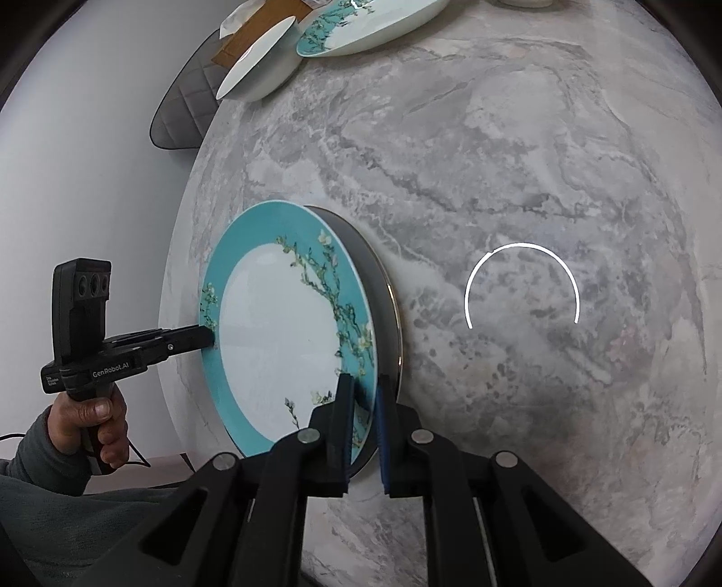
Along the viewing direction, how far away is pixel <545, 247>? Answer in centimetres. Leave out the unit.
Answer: 10.4
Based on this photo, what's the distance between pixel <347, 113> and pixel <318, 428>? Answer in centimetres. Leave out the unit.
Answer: 22.3
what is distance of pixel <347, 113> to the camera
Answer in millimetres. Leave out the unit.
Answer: 184
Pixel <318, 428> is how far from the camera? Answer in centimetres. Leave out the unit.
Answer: 8.8
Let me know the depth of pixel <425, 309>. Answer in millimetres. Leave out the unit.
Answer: 137
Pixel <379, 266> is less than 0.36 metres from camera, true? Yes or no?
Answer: yes
